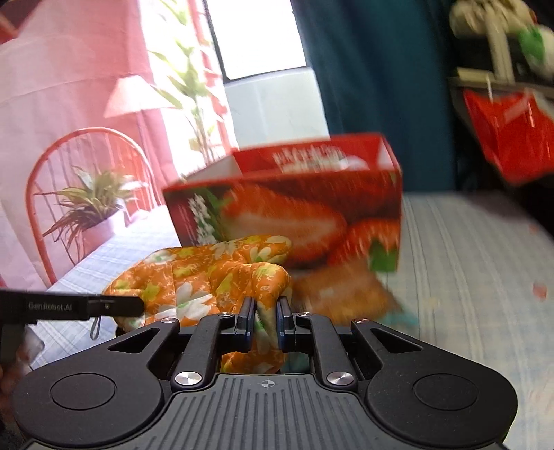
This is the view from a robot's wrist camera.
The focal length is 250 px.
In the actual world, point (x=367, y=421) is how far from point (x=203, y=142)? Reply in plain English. About 39.7in apart.
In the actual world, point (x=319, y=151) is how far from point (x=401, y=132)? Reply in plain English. About 7.2in apart.
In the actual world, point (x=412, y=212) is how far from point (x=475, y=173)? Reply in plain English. About 13.3in apart.
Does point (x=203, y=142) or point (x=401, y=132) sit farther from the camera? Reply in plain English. My answer is point (x=203, y=142).
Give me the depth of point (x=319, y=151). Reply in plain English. Approximately 17.6in.
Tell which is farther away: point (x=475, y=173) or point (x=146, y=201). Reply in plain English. Point (x=146, y=201), by depth.
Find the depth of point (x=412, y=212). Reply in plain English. Approximately 15.8in.
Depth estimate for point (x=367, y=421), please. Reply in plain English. Looks like 1.6in.
